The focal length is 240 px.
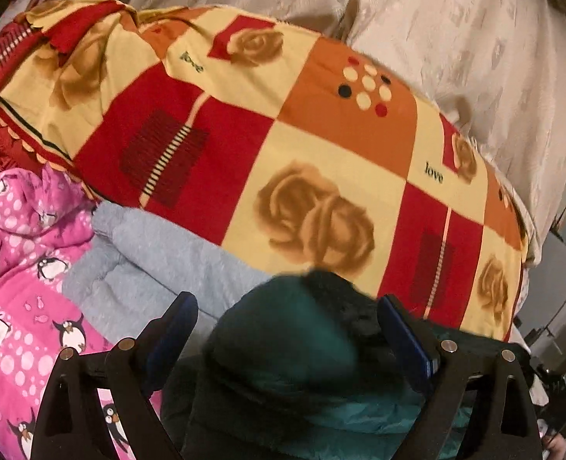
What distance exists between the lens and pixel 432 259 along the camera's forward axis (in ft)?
1.328

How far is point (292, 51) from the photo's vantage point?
0.366m

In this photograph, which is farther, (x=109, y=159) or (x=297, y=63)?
(x=297, y=63)

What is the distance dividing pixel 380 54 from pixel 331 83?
0.268 meters

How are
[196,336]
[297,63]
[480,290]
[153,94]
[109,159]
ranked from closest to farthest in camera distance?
[196,336]
[109,159]
[153,94]
[297,63]
[480,290]

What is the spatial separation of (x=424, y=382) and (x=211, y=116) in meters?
0.411

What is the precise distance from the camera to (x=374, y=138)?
389 mm

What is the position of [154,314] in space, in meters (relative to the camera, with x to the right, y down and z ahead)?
(-0.140, 0.091, 0.222)

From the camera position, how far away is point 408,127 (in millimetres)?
403

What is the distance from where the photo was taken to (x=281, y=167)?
0.367m

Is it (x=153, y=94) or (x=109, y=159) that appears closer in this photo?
(x=109, y=159)

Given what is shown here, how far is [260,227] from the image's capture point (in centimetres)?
35.3

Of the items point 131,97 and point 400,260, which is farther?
point 400,260

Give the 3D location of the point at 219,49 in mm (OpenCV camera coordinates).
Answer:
(-120, -339, 342)

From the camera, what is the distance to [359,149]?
0.385 m

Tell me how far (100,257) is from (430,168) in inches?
22.91

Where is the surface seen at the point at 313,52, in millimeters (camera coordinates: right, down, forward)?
(57, -348, 373)

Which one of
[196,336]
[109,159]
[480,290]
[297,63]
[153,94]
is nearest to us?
[196,336]

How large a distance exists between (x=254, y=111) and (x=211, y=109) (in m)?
0.073

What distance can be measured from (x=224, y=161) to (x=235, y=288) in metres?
0.191

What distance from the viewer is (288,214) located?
36.2cm

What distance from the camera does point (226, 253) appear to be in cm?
31.2

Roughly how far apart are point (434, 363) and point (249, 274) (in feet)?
0.886
